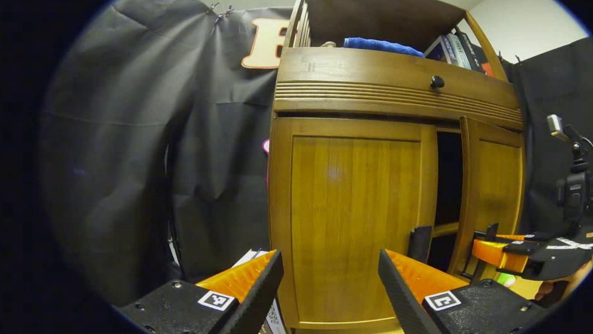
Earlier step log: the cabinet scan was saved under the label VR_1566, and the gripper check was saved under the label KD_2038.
> how far past the wooden shoe cabinet at (395, 94) is pixel (318, 9), depth-wise
Answer in inches. Digits only.
8.0
> Please report the distance between the lens and pixel (366, 101). Answer in inches. Digits only.
11.0
> the depth at the black handle at (419, 243)? Answer in inches. Digits only.
9.5
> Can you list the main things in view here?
Cabinet, books, blue cloth, dark curtains, grippers
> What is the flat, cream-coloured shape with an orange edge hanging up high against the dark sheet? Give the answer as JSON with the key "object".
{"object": "decorative letter"}
> Camera-wise, the blue cloth at (383, 46) or the black knob at (436, 81), which is closer?
black knob
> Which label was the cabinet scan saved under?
The cabinet scan was saved under the label VR_1566.
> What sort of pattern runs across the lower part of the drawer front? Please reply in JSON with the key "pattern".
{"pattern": "horizontal grooves"}
